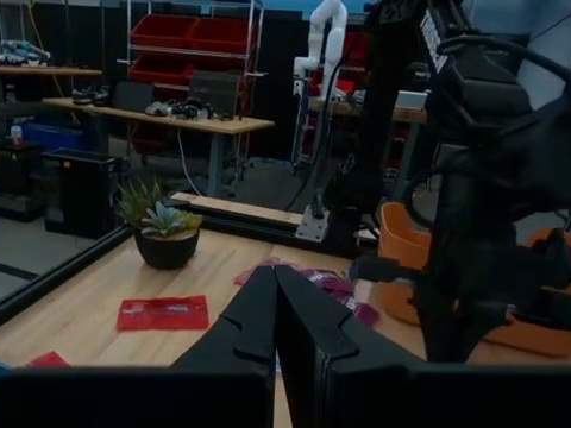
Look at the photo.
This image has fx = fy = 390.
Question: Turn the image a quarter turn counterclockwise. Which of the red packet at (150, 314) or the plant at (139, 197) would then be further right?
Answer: The red packet

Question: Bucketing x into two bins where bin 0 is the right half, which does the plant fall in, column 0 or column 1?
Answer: Column 1

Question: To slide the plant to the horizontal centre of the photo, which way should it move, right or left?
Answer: Right

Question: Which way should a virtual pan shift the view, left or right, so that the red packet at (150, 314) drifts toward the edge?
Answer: Right

